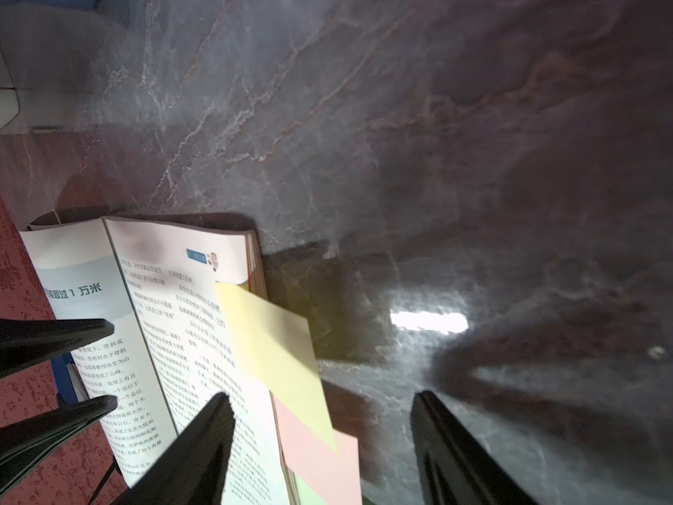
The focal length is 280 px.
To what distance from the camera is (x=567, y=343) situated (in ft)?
0.261

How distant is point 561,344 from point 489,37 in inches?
2.95

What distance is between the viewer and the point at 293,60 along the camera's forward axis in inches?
3.73

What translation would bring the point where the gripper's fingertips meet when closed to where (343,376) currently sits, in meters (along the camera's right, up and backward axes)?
(0.008, -0.003, -0.035)

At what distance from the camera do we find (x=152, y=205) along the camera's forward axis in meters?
0.179

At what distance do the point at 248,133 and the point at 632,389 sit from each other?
141 mm

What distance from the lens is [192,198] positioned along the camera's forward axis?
151 mm

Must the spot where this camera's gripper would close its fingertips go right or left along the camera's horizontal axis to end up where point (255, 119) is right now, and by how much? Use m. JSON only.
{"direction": "left", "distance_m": 0.027}

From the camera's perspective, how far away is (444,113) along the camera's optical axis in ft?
0.253

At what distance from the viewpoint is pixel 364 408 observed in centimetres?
13.0

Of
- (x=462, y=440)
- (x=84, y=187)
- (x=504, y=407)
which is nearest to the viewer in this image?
(x=462, y=440)

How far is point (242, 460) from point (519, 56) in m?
0.261

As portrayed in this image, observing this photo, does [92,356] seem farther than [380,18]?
Yes

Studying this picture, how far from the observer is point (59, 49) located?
7.19 inches

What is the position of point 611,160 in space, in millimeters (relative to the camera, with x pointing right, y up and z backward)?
(58, 18, -64)

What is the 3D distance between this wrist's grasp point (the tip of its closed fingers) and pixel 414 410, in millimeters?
32

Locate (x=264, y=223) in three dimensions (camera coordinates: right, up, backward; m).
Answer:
(-0.033, 0.012, -0.128)

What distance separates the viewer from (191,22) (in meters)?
0.113

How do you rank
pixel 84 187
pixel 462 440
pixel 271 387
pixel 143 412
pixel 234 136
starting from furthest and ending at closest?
pixel 143 412
pixel 84 187
pixel 271 387
pixel 234 136
pixel 462 440

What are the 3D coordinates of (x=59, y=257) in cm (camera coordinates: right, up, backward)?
(-22.6, -0.4, -21.6)

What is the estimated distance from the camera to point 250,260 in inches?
5.20

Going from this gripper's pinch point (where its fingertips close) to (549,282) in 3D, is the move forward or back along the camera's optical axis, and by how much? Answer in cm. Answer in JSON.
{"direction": "back", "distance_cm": 1.8}

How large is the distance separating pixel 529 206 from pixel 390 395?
0.275 feet

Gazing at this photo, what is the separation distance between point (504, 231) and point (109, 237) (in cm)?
27.7

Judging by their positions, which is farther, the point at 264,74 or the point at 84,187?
the point at 84,187

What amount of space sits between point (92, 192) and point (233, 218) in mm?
187

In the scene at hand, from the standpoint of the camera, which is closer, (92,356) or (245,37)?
(245,37)
